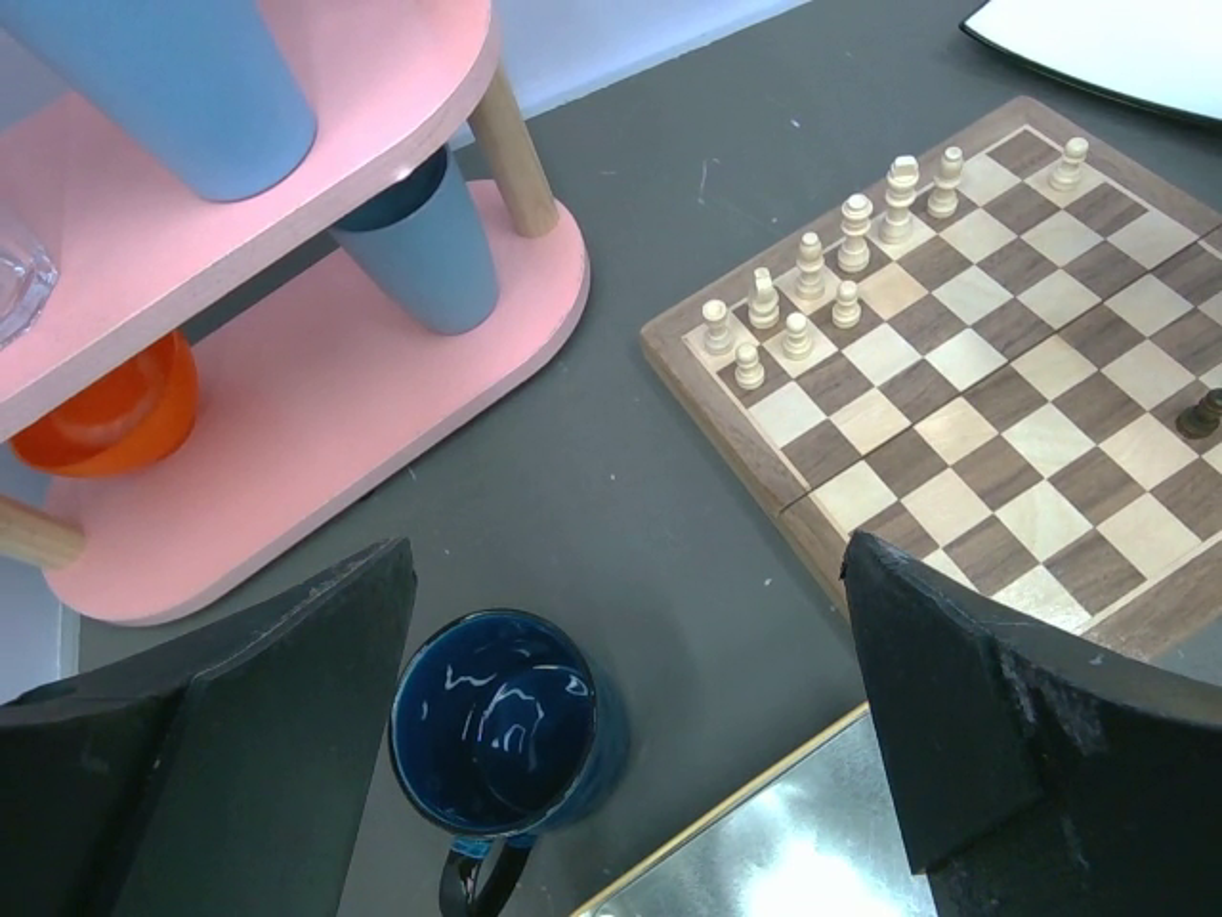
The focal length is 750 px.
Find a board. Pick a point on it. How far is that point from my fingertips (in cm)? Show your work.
Where the fingertips would meet: pixel (625, 556), depth: about 14.9 cm
Board: pixel (986, 428), depth: about 36.9 cm
Ahead = object depth - fingertip depth = 36.9 - 14.9 = 22.0 cm
Right of the fingertips: about 18.0 cm
Down from the fingertips: about -3.4 cm
Total distance = sqrt(ahead^2 + right^2 + down^2) = sqrt(22.0^2 + 18.0^2 + (-3.4)^2) = 28.6 cm
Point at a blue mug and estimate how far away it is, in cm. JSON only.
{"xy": [506, 725], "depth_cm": 36.5}
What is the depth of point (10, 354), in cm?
29.4
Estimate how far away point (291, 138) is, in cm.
29.9
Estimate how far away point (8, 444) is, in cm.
45.3
